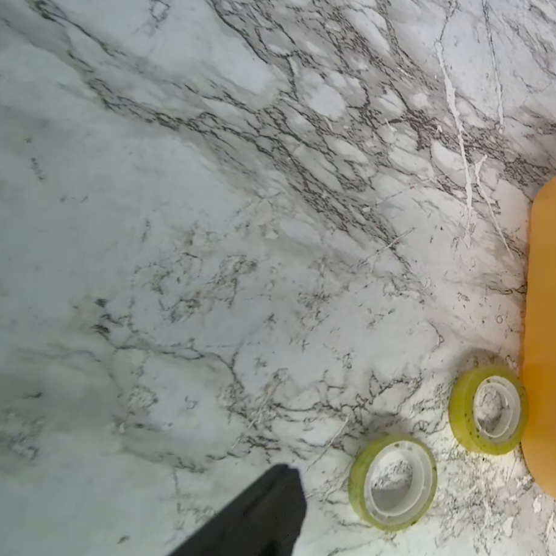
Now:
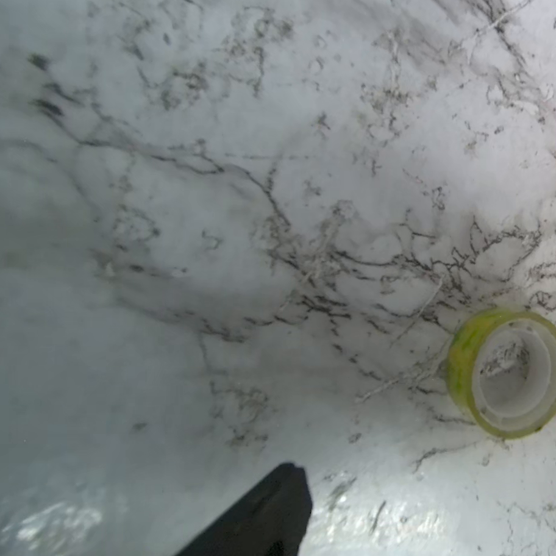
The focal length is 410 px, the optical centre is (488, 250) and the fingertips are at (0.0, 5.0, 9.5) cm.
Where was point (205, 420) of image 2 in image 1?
[170, 532]
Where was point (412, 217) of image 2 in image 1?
[328, 375]
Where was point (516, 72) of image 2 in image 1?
[404, 273]
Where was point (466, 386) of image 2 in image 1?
[360, 494]
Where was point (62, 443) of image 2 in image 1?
[70, 554]
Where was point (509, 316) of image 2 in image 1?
[394, 440]
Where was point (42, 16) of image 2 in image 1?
[107, 276]
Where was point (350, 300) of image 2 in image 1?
[280, 437]
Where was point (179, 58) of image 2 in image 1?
[184, 291]
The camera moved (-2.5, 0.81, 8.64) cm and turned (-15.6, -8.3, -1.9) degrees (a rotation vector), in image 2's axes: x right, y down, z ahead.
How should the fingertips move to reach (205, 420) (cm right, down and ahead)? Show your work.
In image 1: (170, 532)
Lens distortion: small
Without the rotation = (170, 532) rotated by (15.6, 8.3, 1.9) degrees = (281, 367)
Shift in x = 281 - 205 = 76 px
Pixels from centre = 281 - 488 = -207 px
Depth = (focal length · move right - pixels from centre · move ahead) / shift = (410 · (-2.5) - (-207) · 8.64) / 76 = (-1025 - (-1788.48)) / 76 = 763.48 / 76 = 10.0 cm
Right of the camera ≈ -6.9 cm
Down from the camera ≈ 3.9 cm
From the fingertips = (right, down, depth) - fingertips = (-6.9, 3.9, 10.0) - (0.0, 5.0, 9.5) = (-6.9, -1.1, 0.5) cm
Between the fingers? no
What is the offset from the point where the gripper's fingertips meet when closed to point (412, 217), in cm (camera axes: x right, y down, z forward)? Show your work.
In image 1: (328, 375)
Lens distortion: small, but non-square pixels can throw off triangulation
Depth by eye ≈ 13.5 cm
Right of the camera = (x - centre x) · depth / focal length = (412 - 488) · 13.5 / 410 = -2.5 cm
Down from the camera = (y - centre y) · depth / focal length = (217 - 250) · 13.5 / 410 = -1.1 cm
From the fingertips = (right, down, depth) - fingertips = (-2.5, -1.1, 13.5) - (0.0, 5.0, 9.5) = (-2.5, -6.1, 4.0) cm
Between the fingers? no
